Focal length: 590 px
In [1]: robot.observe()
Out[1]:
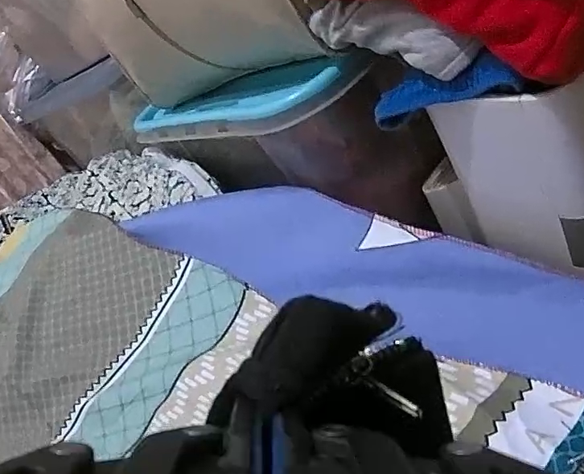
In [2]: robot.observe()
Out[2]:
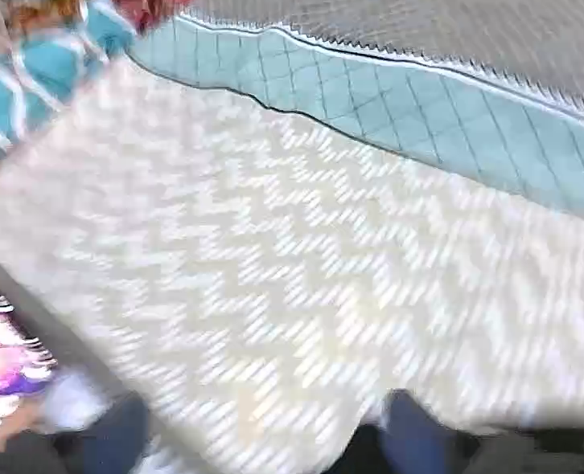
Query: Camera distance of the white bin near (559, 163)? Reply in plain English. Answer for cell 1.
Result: 35.3 centimeters from the camera.
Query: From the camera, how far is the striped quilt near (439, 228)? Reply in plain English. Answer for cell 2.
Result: Its depth is about 37.4 centimeters.
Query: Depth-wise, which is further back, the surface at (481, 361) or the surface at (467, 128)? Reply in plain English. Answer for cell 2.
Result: The surface at (467, 128) is deeper.
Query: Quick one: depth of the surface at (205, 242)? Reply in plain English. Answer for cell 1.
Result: About 60.2 centimeters.
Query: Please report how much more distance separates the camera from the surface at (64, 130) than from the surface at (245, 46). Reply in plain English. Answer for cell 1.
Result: 69.5 centimeters.
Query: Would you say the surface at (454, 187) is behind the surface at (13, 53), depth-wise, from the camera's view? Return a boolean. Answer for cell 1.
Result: false
